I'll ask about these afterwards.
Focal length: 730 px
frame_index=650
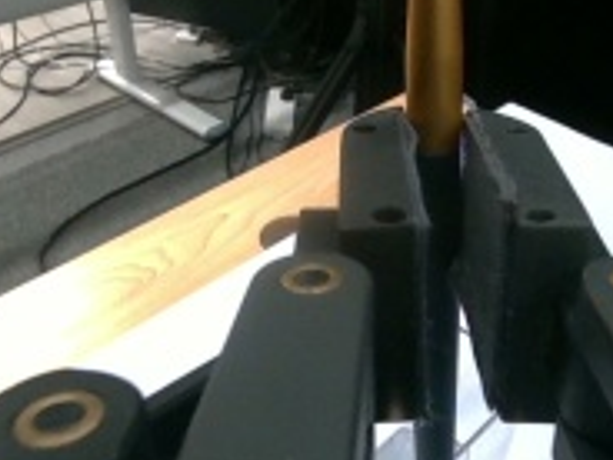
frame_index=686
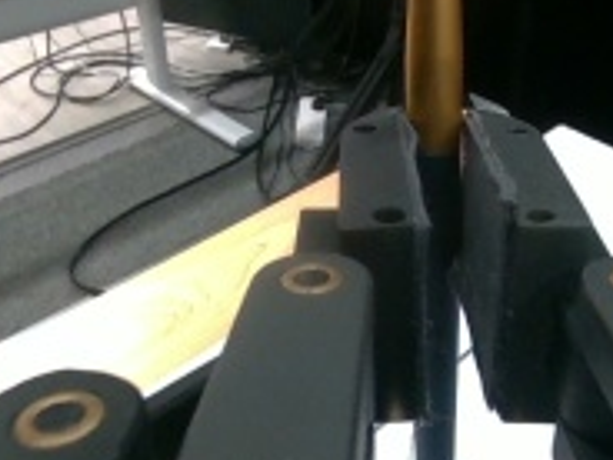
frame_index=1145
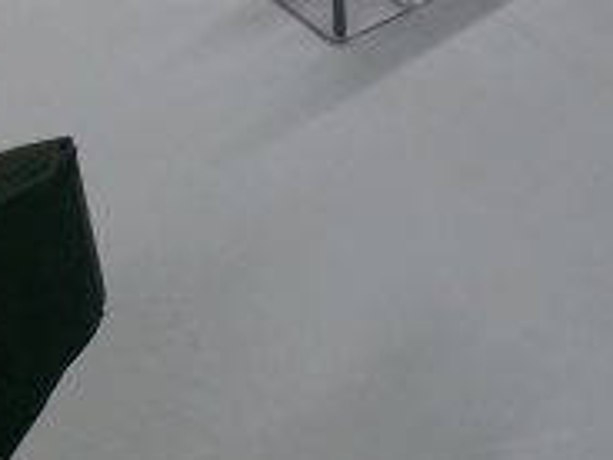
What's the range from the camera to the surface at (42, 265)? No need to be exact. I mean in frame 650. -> roughly 1.5 metres
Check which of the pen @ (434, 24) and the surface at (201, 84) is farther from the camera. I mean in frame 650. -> the surface at (201, 84)
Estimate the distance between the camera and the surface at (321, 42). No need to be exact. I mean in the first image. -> roughly 1.8 metres
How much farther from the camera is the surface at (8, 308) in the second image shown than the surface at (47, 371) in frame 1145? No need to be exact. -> 1.3 metres
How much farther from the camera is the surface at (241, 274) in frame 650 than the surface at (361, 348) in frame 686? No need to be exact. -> 0.4 metres
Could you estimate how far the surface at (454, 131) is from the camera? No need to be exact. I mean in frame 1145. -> roughly 0.3 metres
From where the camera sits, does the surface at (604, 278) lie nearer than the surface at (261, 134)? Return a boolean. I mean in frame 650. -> true
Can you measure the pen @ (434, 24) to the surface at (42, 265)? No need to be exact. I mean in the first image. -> roughly 1.5 metres
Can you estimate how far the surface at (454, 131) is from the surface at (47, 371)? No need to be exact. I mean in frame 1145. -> roughly 0.2 metres
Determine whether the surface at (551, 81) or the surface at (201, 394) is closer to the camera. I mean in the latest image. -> the surface at (201, 394)
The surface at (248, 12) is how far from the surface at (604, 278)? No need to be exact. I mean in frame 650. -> roughly 1.9 metres
